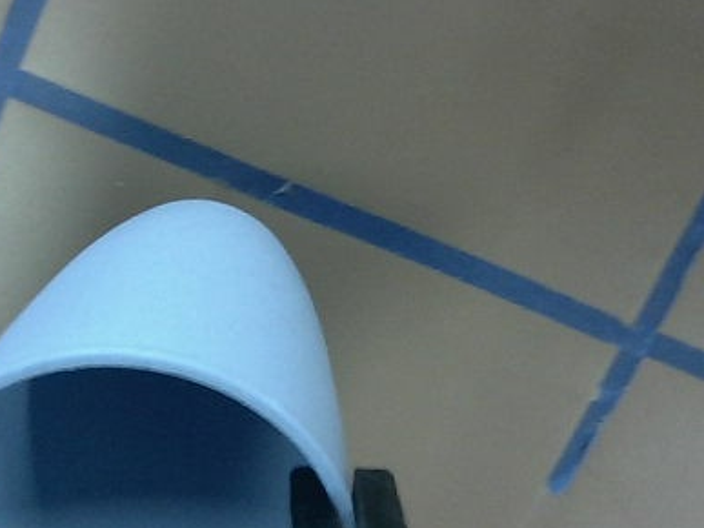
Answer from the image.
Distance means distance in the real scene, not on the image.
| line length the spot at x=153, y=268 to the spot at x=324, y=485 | 59 millimetres |
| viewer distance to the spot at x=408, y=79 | 282 millimetres |
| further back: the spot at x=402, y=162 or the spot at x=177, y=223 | the spot at x=402, y=162 |
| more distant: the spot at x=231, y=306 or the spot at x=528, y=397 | the spot at x=528, y=397 |
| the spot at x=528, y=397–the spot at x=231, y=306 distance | 179 millimetres |
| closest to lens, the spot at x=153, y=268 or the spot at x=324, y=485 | the spot at x=324, y=485 |
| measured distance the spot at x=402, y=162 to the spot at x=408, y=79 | 28 millimetres |
